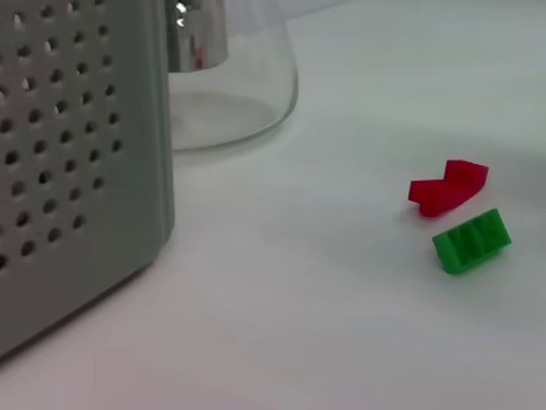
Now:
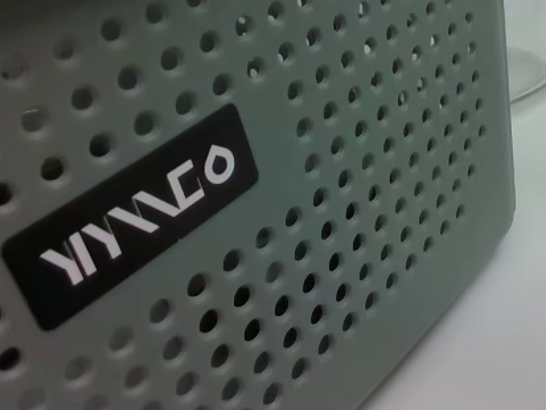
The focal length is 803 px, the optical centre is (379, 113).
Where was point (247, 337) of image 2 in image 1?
out of view
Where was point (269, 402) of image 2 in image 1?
out of view
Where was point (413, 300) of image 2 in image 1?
[1, 305]
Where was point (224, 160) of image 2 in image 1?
out of view
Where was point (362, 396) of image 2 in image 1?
out of view
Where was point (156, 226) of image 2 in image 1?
out of view
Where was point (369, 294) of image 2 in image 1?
out of view
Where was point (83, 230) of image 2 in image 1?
out of view
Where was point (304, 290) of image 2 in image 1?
out of view
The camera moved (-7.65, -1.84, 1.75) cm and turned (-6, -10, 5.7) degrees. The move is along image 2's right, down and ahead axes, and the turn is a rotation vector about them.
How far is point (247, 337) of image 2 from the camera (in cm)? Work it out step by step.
In image 1: out of view, so can't triangulate
Depth ≈ 20.0 cm
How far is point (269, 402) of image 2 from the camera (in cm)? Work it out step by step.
In image 1: out of view, so can't triangulate
Depth ≈ 20.8 cm
